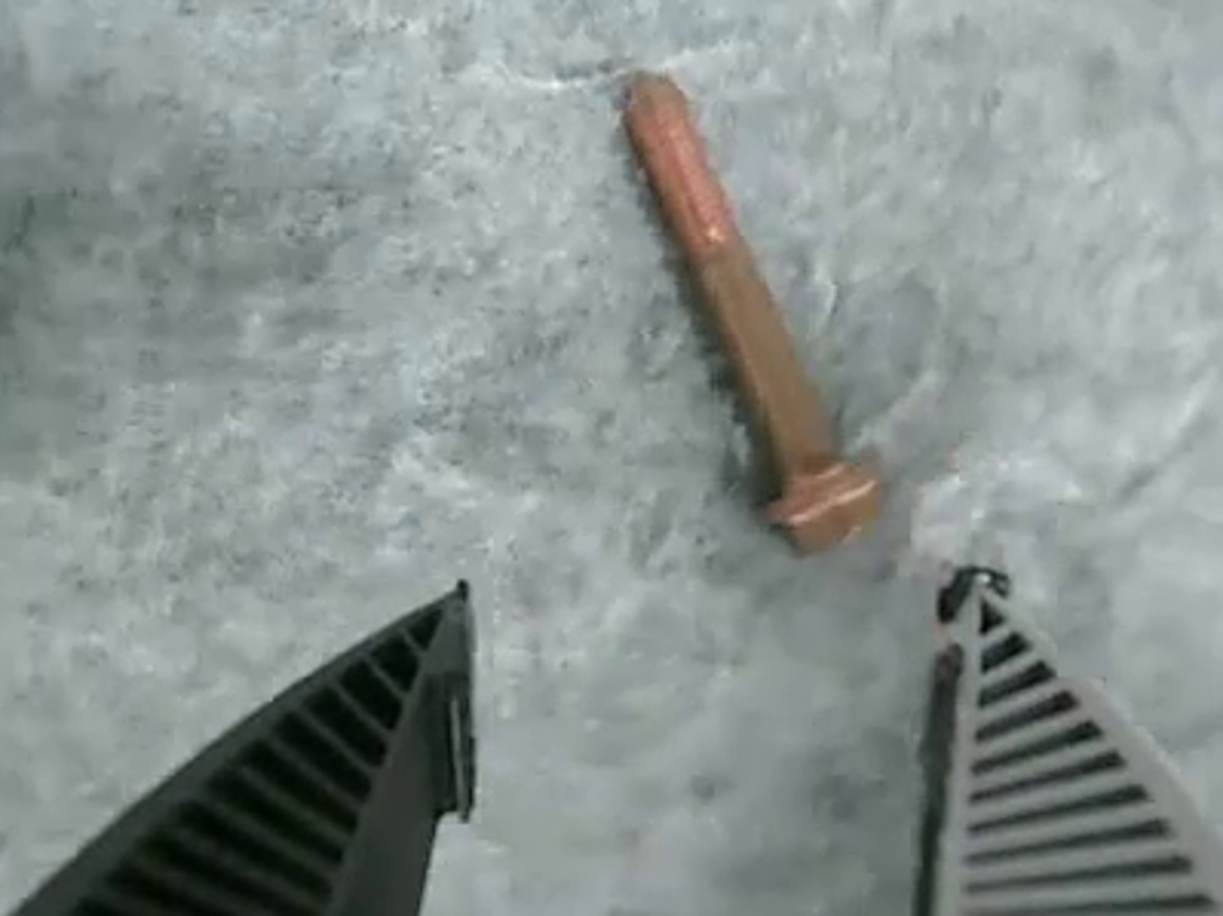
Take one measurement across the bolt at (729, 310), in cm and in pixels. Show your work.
Real size: about 7.3 cm
Edge pixels: (623, 100), (844, 538)
Apparent size = sqrt((844 - 623)^2 + (538 - 100)^2) = 491 px
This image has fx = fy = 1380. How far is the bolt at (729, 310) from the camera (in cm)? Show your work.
Depth = focal length * real size / apparent size = 1380 * 7.3 / 491 = 20.5 cm
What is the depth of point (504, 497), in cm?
20.3
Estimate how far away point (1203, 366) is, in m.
0.22
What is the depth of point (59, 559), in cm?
19.2
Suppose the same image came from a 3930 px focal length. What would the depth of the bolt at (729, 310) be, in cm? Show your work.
Depth = focal length * real size / apparent size = 3930 * 7.3 / 491 = 58.4 cm
